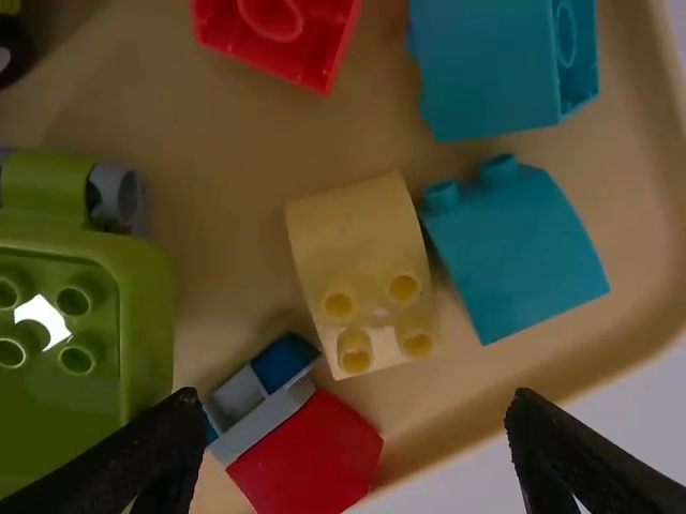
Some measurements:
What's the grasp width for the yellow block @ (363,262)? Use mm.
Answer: ~32 mm
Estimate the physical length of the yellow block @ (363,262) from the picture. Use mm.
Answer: ~49 mm
